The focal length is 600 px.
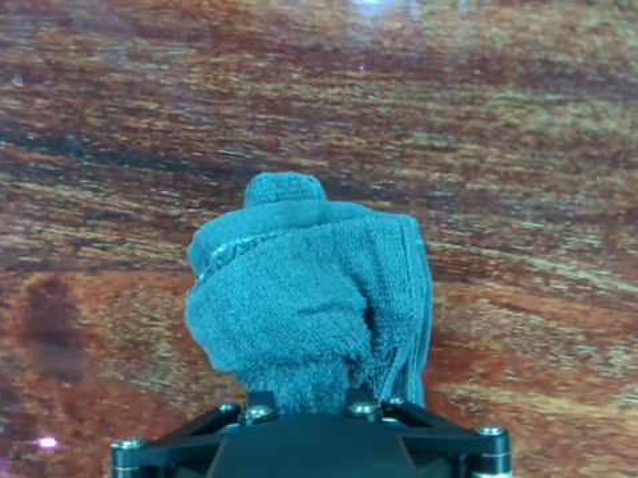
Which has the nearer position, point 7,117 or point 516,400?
point 516,400

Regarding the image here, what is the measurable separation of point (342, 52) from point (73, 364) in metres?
0.211

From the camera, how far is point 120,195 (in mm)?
312

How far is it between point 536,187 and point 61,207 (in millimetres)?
244

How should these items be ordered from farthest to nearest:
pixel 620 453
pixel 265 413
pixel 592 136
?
pixel 592 136 → pixel 620 453 → pixel 265 413

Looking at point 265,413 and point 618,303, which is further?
point 618,303

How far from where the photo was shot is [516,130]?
1.017 ft

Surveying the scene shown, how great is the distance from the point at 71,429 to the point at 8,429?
0.105ft

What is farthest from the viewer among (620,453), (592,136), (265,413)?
(592,136)

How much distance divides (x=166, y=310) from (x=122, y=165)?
79mm

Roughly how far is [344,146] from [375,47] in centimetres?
5.6

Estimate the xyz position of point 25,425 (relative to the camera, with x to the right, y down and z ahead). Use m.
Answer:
(-0.146, 0.093, 0.297)

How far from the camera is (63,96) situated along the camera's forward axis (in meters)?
0.320

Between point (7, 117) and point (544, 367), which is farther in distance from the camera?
point (7, 117)

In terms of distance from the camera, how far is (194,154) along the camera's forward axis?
313 millimetres

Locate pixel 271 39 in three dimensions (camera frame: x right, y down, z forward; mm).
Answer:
(-25, -106, 321)

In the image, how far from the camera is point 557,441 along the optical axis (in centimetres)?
28.9

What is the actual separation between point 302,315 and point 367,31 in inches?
7.87

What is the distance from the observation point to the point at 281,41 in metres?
0.320

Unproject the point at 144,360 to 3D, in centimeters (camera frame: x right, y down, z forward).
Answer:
(-8.7, 6.1, 29.9)

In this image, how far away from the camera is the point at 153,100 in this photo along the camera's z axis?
318 millimetres

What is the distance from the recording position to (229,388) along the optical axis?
0.974 feet

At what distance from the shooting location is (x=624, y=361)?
29.4 centimetres
